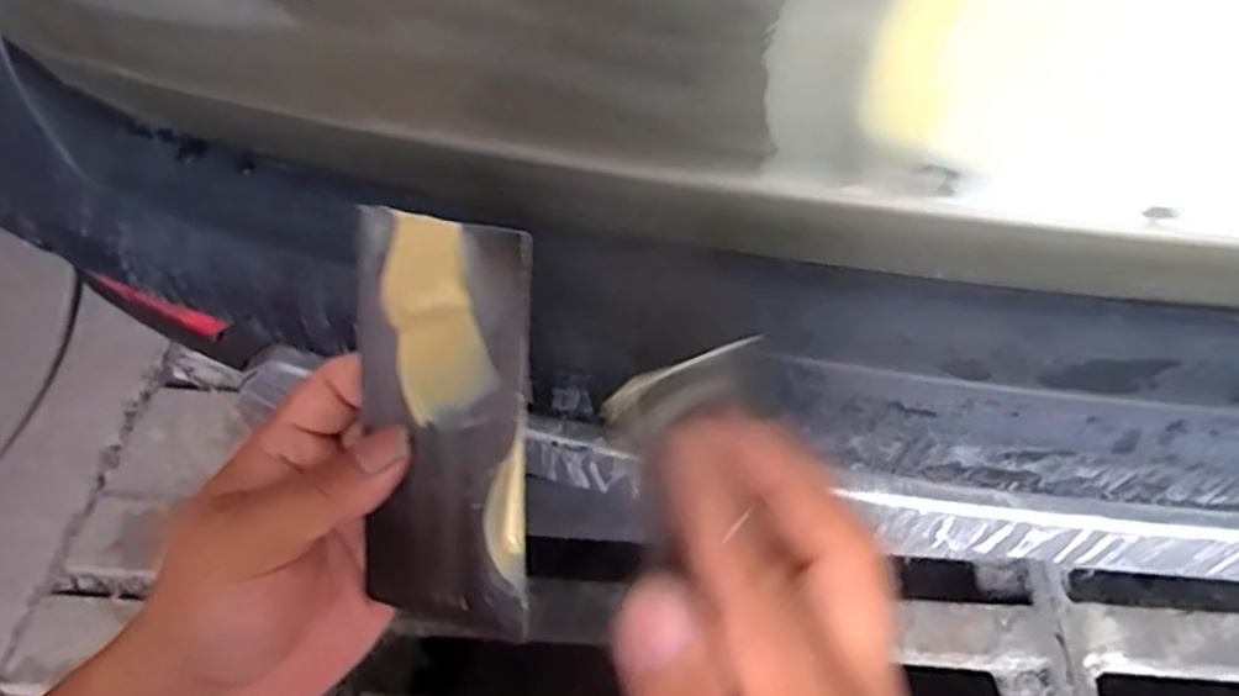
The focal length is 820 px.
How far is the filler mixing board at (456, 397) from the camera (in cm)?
26.7
